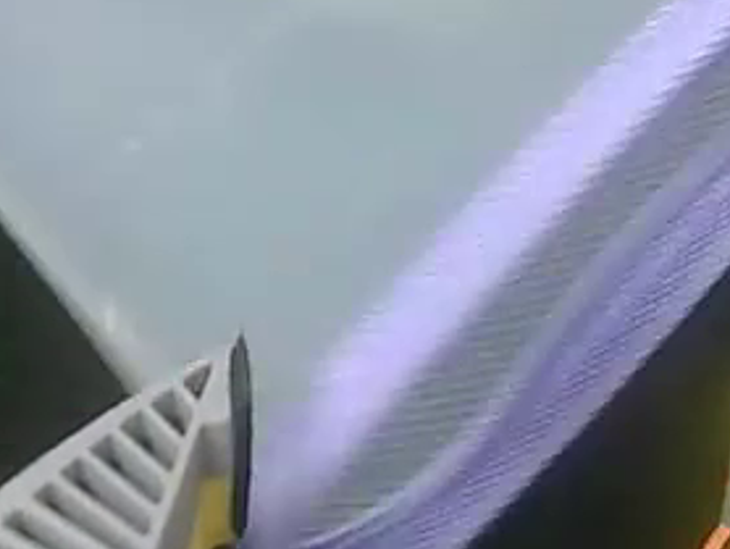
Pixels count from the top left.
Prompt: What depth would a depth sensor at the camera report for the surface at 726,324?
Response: 26 centimeters

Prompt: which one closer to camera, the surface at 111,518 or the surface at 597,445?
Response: The surface at 111,518

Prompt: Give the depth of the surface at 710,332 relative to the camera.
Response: 25 centimeters

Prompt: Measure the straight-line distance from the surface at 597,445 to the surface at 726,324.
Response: 4 centimeters

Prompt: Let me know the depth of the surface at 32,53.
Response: 28 centimeters

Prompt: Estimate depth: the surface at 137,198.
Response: 25 centimeters

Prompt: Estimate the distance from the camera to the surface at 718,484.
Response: 23 centimeters

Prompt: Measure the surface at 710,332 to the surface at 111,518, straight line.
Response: 18 centimeters

